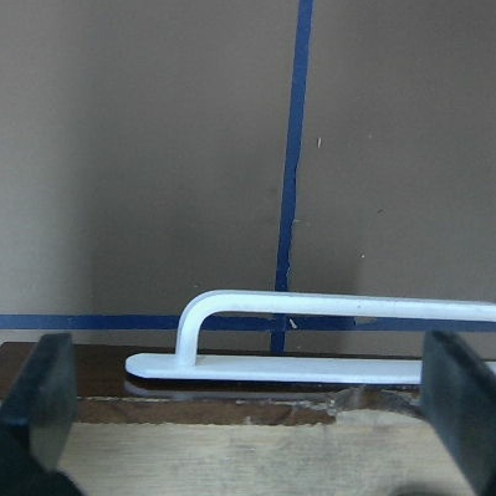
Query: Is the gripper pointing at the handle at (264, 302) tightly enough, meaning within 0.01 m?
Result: no
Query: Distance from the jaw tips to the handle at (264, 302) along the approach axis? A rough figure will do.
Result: Roughly 0.09 m.
